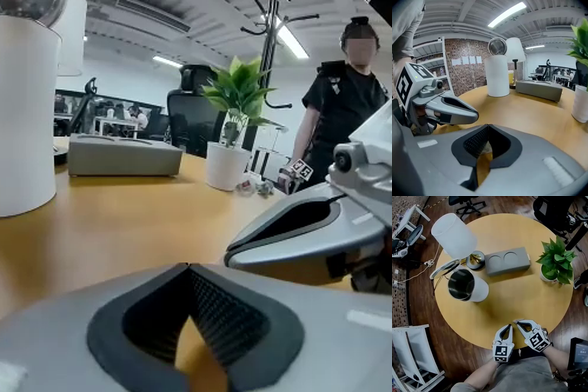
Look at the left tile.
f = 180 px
Find the depth of the spot at (246,136). 785 mm.
Find the depth of the spot at (148,289). 81 mm.
Find the depth of the spot at (43,180). 180 mm.
Find the depth of the spot at (102,65). 3557 mm.
Find the depth of the spot at (231,158). 380 mm.
